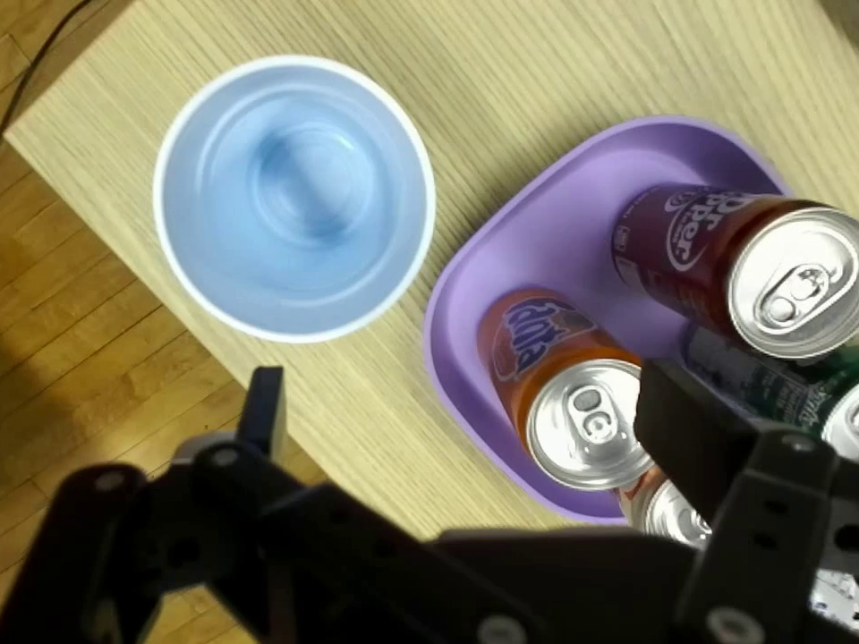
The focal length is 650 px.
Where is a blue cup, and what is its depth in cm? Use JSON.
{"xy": [298, 196], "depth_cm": 32.8}
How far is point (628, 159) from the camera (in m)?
0.320
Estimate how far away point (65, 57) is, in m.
0.997
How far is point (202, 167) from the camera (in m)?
0.242
